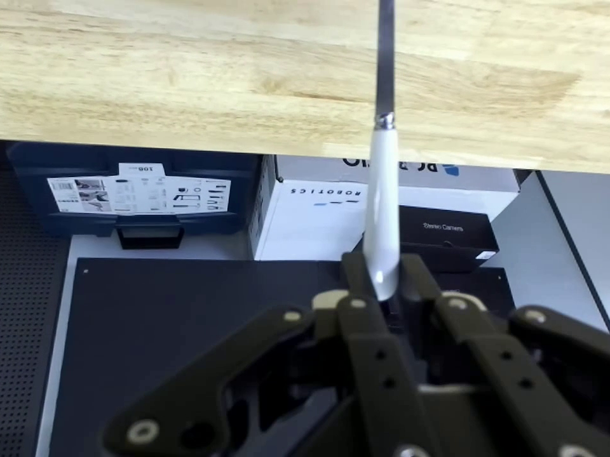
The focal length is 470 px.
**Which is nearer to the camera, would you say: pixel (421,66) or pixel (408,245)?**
Pixel (421,66)

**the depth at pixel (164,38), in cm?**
31.5cm

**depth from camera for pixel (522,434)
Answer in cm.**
7.6cm

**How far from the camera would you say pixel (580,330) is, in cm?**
11.5cm

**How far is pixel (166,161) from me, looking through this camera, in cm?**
73.7cm

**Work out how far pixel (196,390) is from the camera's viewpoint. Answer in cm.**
9.3cm

